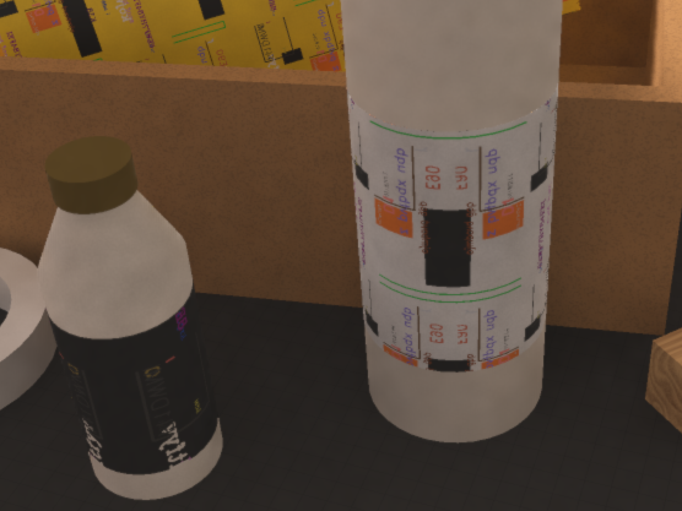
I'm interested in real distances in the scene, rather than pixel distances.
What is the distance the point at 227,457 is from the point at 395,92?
0.591 ft

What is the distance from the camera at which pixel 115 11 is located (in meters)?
0.555

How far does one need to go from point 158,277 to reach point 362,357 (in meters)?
0.142

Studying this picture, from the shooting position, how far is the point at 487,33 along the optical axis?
1.190 ft

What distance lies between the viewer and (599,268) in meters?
0.503

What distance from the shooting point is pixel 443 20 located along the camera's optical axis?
1.184 ft

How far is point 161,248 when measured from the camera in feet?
1.338

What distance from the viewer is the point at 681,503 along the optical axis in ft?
1.447

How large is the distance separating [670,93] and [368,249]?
13.5cm

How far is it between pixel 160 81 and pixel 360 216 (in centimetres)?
12.0

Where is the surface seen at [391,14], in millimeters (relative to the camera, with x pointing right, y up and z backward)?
(16, 77, -367)

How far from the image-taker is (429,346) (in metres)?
0.444

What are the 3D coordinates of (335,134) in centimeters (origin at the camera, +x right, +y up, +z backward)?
(-0.2, 5.2, -49.1)

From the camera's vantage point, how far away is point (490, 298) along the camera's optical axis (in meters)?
0.429
